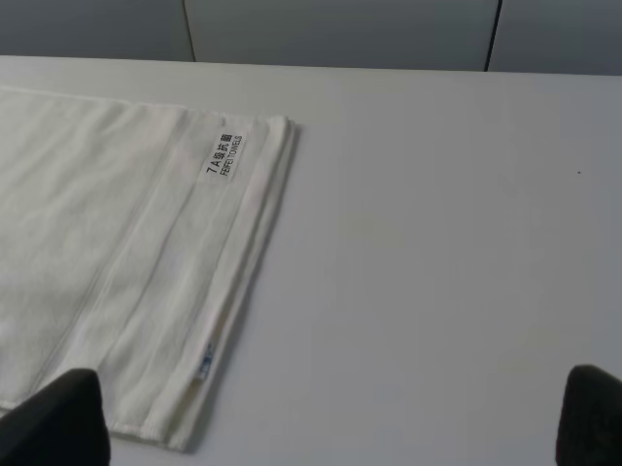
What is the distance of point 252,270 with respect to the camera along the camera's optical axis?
0.460 meters

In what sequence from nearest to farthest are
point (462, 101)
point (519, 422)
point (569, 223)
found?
point (519, 422)
point (569, 223)
point (462, 101)

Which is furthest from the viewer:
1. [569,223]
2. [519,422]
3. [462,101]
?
[462,101]

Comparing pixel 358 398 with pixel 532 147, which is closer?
pixel 358 398

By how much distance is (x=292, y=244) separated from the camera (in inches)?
18.79

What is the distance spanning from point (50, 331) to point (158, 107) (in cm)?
26.2

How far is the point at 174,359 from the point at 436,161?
29.1 centimetres

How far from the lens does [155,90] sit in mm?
612

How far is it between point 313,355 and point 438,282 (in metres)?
0.114

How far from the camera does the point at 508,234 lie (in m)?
0.478

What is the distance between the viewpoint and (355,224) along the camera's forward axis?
489mm

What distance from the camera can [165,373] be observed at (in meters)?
0.401

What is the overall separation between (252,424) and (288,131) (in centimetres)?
29.0

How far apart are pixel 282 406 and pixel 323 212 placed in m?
0.176

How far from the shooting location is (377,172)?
52.9cm

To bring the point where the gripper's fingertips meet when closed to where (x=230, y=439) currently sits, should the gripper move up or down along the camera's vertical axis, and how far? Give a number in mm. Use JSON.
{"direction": "down", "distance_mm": 98}

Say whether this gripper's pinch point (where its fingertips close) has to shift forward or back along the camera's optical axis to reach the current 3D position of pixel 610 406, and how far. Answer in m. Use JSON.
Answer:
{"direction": "back", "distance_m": 0.020}

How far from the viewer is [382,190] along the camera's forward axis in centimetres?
51.4

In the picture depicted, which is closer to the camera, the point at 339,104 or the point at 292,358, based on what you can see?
the point at 292,358

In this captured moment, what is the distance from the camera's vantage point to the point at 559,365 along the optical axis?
1.316 ft

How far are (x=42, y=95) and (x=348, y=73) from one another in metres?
0.318

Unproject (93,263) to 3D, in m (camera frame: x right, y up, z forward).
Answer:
(-0.170, -0.020, 0.465)

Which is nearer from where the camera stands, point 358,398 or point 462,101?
point 358,398

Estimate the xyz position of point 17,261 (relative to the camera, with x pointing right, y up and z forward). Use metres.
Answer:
(-0.231, -0.019, 0.468)

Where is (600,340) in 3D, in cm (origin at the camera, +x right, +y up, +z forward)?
(20.3, -7.2, 41.3)

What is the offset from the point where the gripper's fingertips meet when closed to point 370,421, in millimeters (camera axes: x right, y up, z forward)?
(35, -88, 260)

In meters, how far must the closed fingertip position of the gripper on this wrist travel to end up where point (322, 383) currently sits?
0.286
